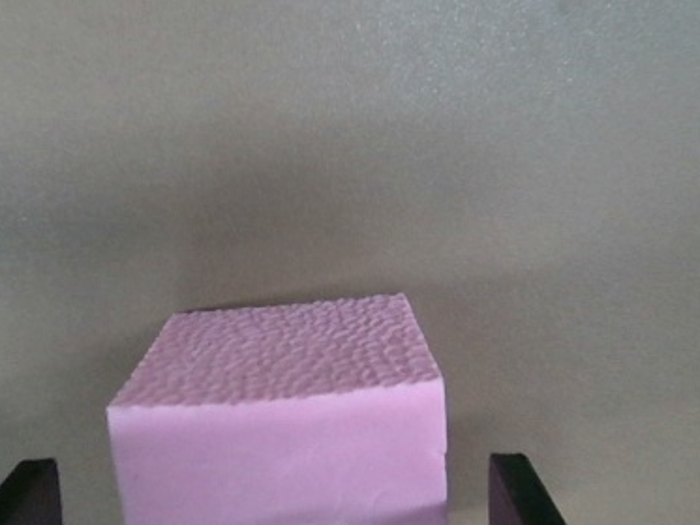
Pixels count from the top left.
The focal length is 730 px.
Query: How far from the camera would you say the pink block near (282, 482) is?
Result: 0.133 m
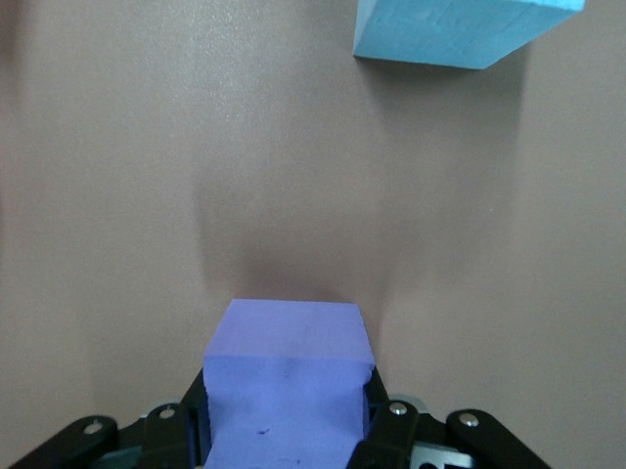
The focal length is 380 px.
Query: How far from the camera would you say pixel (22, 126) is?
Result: 0.167 m
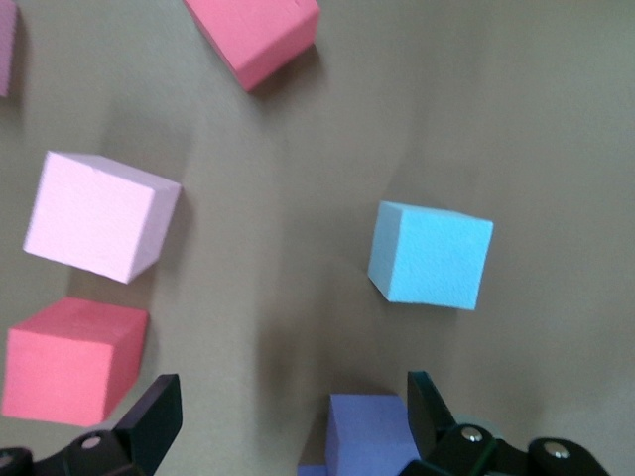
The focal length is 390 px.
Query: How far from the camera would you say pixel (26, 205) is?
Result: 0.273 m
